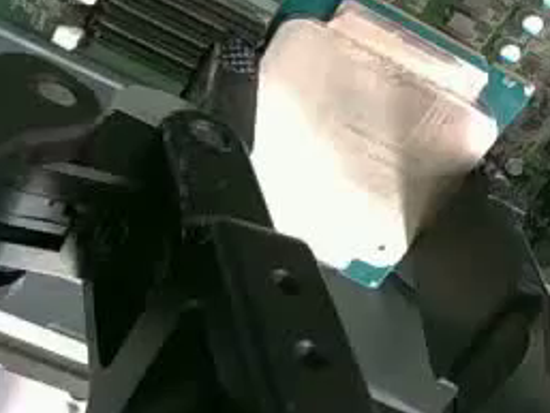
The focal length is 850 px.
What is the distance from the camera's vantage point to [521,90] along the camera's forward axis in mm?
141

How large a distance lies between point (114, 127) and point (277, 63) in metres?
0.035

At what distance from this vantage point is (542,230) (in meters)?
0.365

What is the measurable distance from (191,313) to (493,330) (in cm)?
5.4

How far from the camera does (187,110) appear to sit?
119mm

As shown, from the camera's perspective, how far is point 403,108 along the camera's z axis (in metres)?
0.141

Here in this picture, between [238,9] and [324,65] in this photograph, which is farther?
[238,9]

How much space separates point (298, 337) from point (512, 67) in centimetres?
27.7

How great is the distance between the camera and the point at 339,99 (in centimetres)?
14.1

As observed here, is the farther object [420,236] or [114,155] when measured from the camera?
[420,236]

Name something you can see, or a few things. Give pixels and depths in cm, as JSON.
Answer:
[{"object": "cpu", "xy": [364, 138], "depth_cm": 14.5}]

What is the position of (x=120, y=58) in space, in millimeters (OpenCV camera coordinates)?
(-61, -58, 336)

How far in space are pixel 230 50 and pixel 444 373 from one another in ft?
0.203

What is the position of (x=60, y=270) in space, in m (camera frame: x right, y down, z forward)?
(-0.027, 0.008, 0.106)

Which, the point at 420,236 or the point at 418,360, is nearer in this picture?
the point at 420,236

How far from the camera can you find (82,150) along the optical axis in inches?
4.14

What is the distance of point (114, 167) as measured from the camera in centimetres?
10.8

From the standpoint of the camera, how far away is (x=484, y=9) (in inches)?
12.32
